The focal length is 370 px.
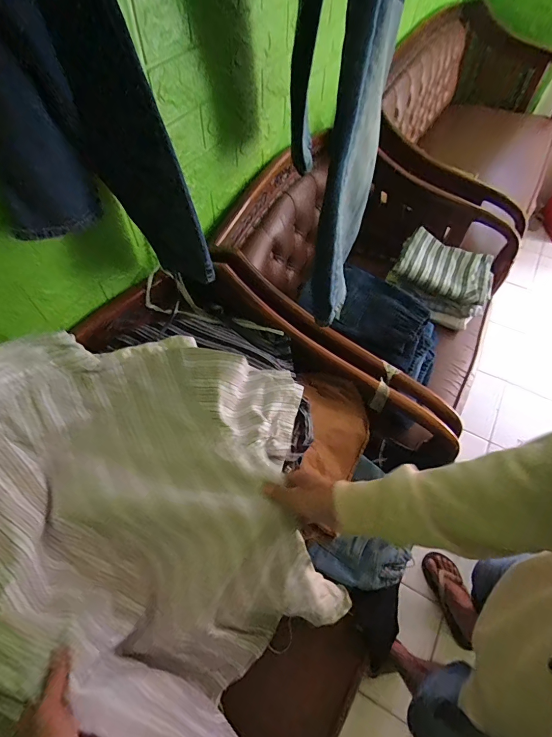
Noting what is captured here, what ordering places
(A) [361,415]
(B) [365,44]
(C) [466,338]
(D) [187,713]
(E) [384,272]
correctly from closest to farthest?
1. (B) [365,44]
2. (D) [187,713]
3. (A) [361,415]
4. (C) [466,338]
5. (E) [384,272]

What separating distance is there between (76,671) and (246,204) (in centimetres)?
82.9

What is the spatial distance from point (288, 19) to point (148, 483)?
860mm

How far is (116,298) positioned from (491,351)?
1559 mm

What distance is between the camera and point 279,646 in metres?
0.686

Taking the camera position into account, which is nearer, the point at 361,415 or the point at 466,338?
the point at 361,415

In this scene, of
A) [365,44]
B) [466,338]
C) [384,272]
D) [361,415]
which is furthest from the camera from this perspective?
[384,272]

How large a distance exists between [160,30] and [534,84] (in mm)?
1837

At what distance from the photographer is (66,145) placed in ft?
1.449

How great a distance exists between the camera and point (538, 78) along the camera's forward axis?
1.574m

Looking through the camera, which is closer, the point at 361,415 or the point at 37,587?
the point at 37,587

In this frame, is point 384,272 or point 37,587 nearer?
point 37,587

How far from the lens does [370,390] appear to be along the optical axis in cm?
72.4

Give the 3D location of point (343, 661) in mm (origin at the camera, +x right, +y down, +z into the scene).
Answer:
(142, 613, 783)

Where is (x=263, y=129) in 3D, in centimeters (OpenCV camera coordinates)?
(-2.8, -51.2, 80.3)

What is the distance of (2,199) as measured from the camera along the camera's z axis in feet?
1.386

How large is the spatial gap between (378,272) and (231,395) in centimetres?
102.4

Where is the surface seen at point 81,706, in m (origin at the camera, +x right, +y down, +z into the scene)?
(-0.182, 0.317, 0.352)

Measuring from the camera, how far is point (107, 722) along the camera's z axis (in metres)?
0.367

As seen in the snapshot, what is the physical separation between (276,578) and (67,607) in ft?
0.831

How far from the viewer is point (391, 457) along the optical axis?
2.575 ft

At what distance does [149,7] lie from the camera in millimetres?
476

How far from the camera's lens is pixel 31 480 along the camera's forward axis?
488 mm
